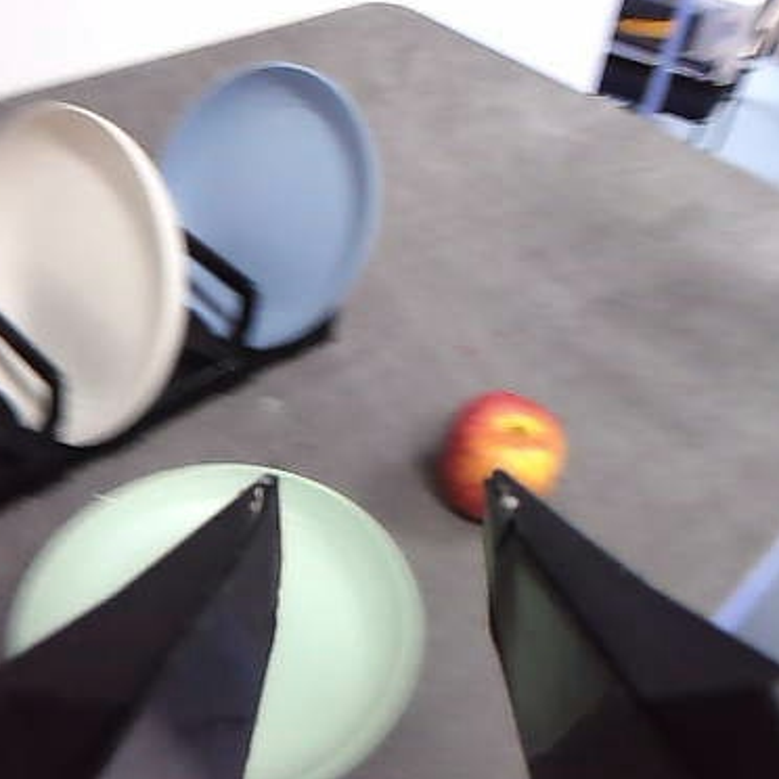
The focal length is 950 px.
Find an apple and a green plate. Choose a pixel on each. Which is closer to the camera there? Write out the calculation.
Apple: at (505, 432), depth ~ 56.6 cm
Green plate: at (348, 652), depth ~ 50.3 cm
Compare the depths: 50.3 < 56.6
Answer: green plate
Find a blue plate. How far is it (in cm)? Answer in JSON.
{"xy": [269, 166], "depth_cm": 67.4}
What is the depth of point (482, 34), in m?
1.466
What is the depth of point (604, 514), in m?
0.611
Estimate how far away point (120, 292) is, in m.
0.559
